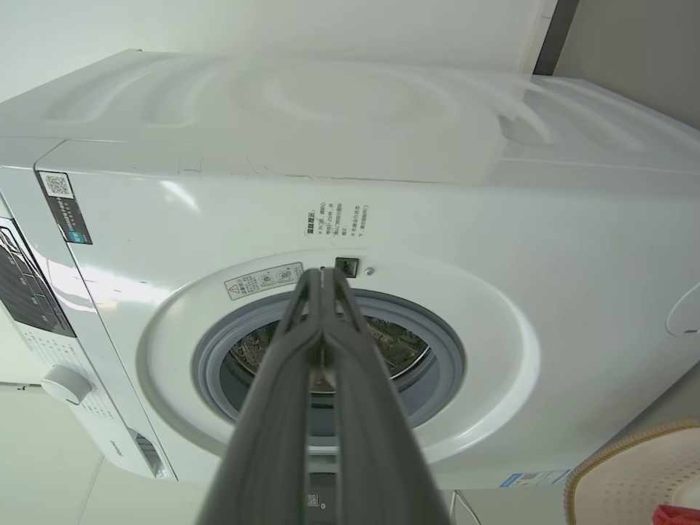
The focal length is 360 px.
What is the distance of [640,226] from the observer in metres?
0.320

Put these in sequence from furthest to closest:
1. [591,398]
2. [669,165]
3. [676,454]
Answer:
[591,398]
[676,454]
[669,165]

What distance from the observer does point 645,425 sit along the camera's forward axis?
559 millimetres

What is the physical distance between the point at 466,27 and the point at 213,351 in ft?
2.569

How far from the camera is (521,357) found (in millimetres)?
457

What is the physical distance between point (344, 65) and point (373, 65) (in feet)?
0.225

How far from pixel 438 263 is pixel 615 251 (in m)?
0.157

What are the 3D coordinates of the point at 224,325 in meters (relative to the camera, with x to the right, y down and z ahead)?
(-0.138, 0.069, 0.389)

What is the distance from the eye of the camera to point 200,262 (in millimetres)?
308

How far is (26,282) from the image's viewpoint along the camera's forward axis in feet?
1.053

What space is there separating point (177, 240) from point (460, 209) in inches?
9.19

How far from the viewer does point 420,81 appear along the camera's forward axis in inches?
23.42

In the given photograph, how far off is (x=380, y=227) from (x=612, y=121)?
1.311 ft

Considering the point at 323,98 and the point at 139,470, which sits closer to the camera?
the point at 323,98

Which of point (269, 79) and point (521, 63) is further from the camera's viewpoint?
point (521, 63)

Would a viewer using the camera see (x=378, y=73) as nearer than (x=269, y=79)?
No

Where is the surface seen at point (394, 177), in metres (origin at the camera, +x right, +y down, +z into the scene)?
(0.033, -0.066, 0.281)

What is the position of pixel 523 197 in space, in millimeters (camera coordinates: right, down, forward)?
(135, -51, 293)

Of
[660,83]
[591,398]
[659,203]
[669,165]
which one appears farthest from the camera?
[660,83]

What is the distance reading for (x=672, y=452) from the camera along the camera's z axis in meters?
0.427

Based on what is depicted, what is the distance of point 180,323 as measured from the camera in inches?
14.93

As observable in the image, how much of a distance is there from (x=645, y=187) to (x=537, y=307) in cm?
13.7

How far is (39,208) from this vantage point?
26.7cm
